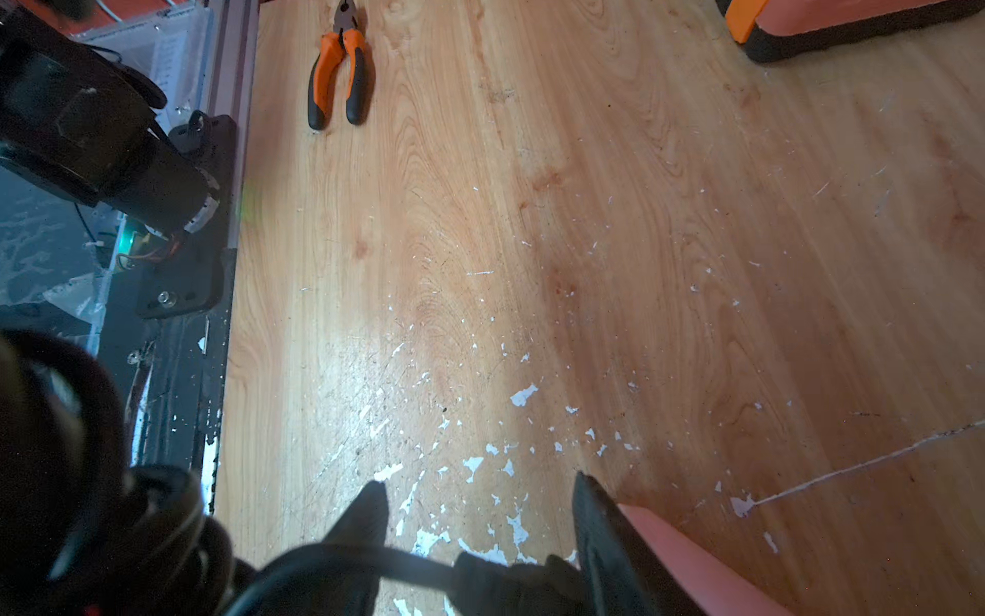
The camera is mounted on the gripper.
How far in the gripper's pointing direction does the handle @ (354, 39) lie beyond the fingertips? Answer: 36.6 cm.
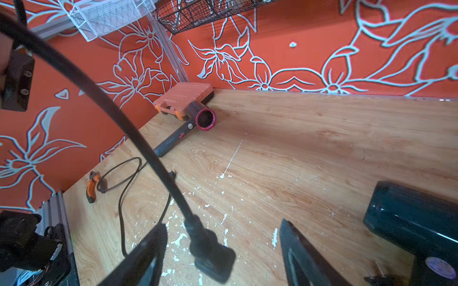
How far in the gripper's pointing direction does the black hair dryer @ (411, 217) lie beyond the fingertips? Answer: 7.0 cm.
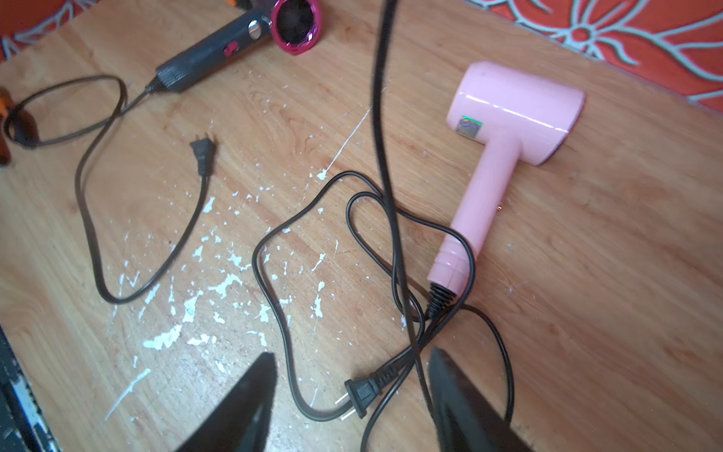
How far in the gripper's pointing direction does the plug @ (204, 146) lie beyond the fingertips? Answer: 26.1 cm.
